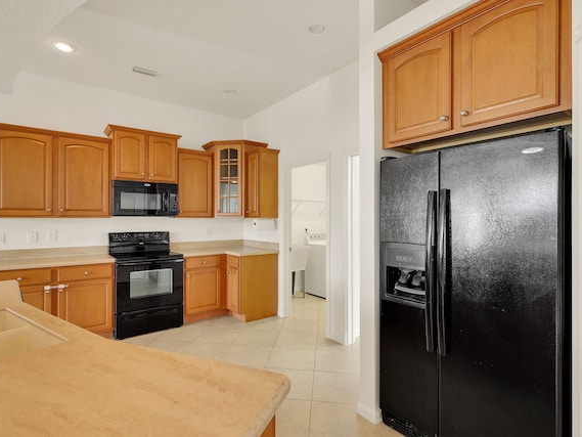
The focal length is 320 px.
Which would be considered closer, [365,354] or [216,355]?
[365,354]

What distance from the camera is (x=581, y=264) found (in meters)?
1.26

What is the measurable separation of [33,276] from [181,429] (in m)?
3.06

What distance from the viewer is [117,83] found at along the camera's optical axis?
11.7 feet

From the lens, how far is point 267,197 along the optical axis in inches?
163

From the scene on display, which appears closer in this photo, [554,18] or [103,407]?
[103,407]

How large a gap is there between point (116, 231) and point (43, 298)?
1099 millimetres

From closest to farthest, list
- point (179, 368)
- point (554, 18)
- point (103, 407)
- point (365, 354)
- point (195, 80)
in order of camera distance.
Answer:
point (103, 407) < point (179, 368) < point (554, 18) < point (365, 354) < point (195, 80)

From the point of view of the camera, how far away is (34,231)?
3298 mm

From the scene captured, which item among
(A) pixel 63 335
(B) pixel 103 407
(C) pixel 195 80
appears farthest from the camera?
(C) pixel 195 80

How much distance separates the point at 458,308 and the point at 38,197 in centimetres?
375

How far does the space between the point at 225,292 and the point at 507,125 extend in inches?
136

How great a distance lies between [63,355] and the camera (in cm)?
97

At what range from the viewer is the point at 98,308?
321 cm

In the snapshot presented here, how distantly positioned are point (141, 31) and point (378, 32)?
1.92m

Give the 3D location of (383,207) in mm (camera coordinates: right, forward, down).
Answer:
(571, 2001, -70)

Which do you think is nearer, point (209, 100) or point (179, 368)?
point (179, 368)

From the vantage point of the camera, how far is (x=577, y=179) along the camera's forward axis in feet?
4.19

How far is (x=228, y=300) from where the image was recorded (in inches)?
161

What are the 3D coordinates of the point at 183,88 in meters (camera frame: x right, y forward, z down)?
(-1.28, 3.75, -1.55)

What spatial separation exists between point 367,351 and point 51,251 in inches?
134

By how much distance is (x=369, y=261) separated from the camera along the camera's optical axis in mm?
2087

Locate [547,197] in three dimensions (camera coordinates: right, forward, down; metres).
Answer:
(1.07, 1.37, -0.09)
